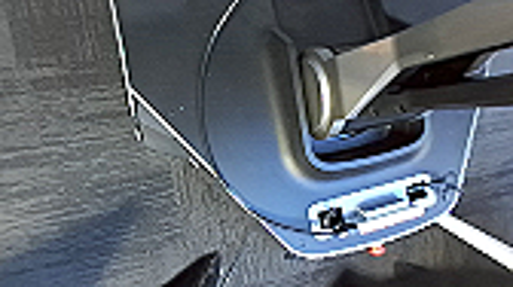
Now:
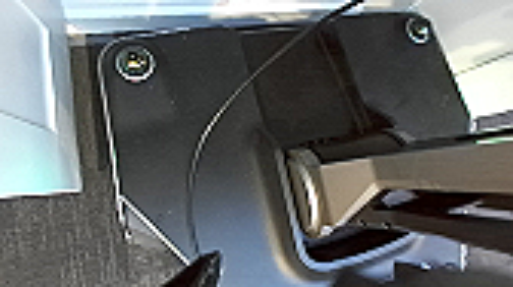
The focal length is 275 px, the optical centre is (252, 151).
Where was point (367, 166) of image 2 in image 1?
[388, 45]
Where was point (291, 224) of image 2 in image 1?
[300, 124]
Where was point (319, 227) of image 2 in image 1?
[329, 123]
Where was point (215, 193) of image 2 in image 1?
[226, 93]
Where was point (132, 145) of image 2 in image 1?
[141, 38]
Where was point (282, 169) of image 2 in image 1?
[294, 68]
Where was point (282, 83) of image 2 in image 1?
out of view
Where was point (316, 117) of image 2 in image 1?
[332, 24]
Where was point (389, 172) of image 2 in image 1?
[411, 45]
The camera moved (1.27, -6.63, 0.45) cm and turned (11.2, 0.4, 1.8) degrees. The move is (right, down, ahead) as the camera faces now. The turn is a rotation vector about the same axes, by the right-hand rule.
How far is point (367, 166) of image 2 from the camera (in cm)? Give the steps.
Same point in image 1: (388, 45)
Lens distortion: small
Corrected for the turn = (388, 45) rotated by (-11.2, -0.4, -1.8) degrees = (376, 99)
Shift in y = 99 - 166 = -67 px
Pixels from centre = 99 - 151 = -52 px
Depth = (focal length × move down - pixels from centre × move ahead) / shift = (275 × (-6.63) - (-52) × 0.45) / (-67) = (-1823.25 - (-23.4)) / (-67) = -1799.85 / (-67) = 26.9 cm
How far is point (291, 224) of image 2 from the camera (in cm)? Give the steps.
Same point in image 1: (300, 124)
Lens distortion: small
Corrected for the turn = (300, 124) rotated by (-11.2, -0.4, -1.8) degrees = (298, 176)
Shift in y = 176 - 224 = -48 px
Pixels from centre = 176 - 151 = 25 px
Depth = (focal length × move down - pixels from centre × move ahead) / shift = (275 × (-6.63) - 25 × 0.45) / (-48) = (-1823.25 - 11.25) / (-48) = -1834.5 / (-48) = 38.2 cm
